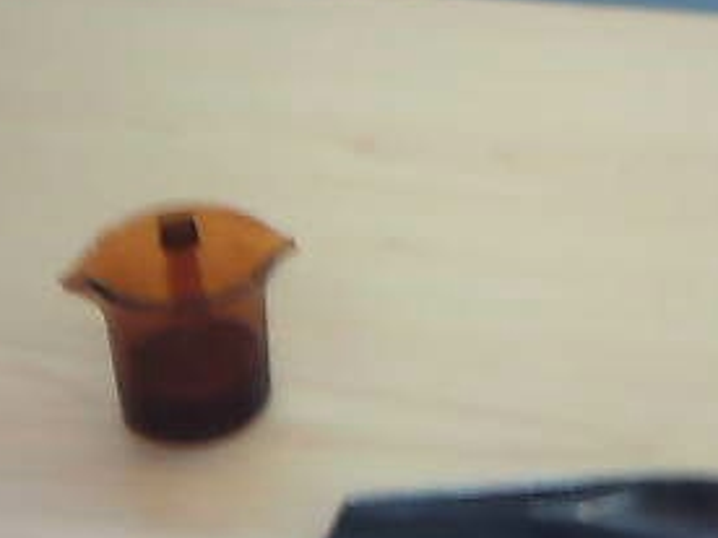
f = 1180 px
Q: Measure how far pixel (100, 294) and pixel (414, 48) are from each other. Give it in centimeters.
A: 32.4
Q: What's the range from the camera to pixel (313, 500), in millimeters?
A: 386
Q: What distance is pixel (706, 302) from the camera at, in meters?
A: 0.460
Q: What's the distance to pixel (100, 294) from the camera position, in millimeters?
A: 378
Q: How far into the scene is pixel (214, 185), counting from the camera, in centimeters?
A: 54.0
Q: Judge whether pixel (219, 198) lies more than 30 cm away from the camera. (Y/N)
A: Y
